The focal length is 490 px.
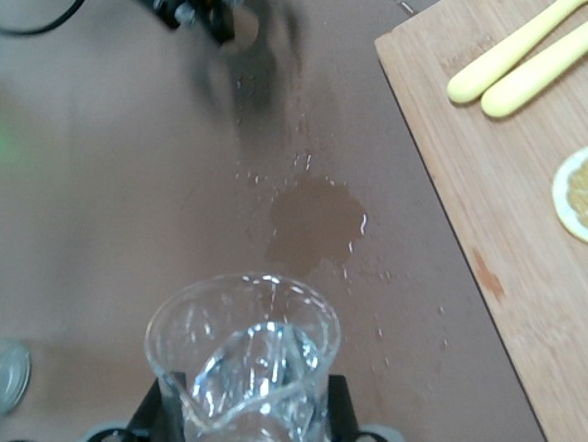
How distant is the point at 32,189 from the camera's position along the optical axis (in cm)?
56.2

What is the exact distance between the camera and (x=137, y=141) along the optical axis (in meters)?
0.493

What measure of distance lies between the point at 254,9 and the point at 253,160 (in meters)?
0.166

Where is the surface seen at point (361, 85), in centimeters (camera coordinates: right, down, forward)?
(5.3, -10.5, 37.9)

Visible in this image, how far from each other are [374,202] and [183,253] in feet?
0.564

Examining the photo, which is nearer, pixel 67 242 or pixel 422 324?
pixel 422 324

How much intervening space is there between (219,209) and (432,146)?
18.3 centimetres

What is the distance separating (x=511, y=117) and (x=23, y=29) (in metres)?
0.716

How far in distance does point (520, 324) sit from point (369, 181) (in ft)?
0.457

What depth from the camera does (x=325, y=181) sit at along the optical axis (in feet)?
1.203

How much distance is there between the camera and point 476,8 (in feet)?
1.084

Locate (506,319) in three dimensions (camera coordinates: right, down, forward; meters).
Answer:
(0.114, 0.053, 0.261)

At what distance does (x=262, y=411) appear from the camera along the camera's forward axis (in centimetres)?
17.2

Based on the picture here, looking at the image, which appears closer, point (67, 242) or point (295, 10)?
point (295, 10)

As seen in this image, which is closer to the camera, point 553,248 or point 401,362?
point 553,248

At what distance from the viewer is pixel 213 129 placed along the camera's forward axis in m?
0.444

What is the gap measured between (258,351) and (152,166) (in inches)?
12.06

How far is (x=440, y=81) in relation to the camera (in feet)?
1.069

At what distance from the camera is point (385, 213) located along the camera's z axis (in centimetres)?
33.4

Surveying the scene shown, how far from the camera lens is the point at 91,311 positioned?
0.446m

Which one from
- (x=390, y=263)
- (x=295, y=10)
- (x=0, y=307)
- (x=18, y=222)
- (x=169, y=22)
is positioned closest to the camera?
(x=390, y=263)

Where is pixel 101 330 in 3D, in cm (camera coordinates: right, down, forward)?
(-17.3, 9.8, 43.2)

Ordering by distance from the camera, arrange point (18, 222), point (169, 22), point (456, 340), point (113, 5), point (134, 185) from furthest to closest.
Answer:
point (113, 5) > point (18, 222) > point (134, 185) > point (169, 22) > point (456, 340)
